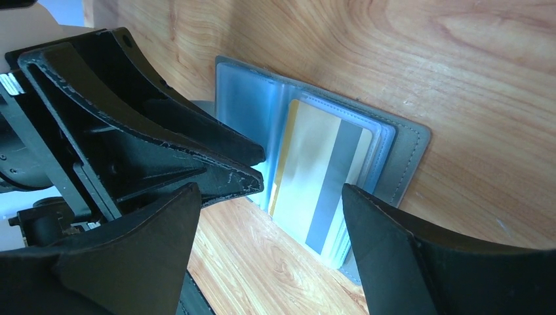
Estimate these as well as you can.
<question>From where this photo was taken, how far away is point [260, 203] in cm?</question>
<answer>21.4</answer>
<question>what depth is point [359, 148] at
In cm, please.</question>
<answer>13.9</answer>
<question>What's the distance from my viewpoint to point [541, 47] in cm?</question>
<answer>9.6</answer>
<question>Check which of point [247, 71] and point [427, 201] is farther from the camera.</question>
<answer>point [247, 71]</answer>
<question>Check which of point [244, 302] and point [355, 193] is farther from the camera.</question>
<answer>point [244, 302]</answer>
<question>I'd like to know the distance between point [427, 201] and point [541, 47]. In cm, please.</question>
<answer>7.3</answer>
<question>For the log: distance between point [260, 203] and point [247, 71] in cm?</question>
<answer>9.7</answer>
